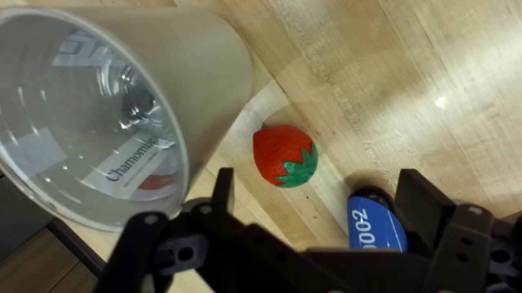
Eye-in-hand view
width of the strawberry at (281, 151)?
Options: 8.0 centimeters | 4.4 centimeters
4.4 centimeters
